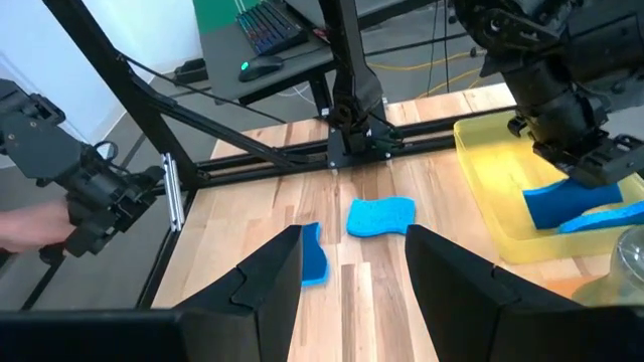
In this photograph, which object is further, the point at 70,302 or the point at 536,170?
the point at 70,302

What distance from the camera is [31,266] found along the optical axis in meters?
2.002

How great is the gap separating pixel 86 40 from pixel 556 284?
743 millimetres

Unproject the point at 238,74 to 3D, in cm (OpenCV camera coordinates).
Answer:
(-25.8, -31.2, 94.3)

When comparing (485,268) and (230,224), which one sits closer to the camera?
(485,268)

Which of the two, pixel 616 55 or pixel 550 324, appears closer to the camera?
pixel 550 324

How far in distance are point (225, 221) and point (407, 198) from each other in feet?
1.128

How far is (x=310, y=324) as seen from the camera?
44.8 centimetres

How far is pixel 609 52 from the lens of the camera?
28.8cm

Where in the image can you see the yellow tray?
[483, 176]

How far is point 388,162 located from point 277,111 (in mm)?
1783

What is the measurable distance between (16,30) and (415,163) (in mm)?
3163

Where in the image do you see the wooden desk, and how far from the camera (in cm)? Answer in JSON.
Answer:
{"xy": [233, 233], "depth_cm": 60.2}

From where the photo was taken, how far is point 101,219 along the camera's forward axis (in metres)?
0.393

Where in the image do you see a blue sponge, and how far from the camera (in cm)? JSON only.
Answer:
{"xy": [552, 205], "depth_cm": 42.9}

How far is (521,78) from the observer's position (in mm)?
343

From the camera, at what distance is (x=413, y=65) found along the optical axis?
2587 mm

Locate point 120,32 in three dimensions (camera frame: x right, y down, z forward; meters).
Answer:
(-1.947, -1.404, 3.020)

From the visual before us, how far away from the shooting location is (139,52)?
10.409ft

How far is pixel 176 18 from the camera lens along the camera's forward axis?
3106 millimetres
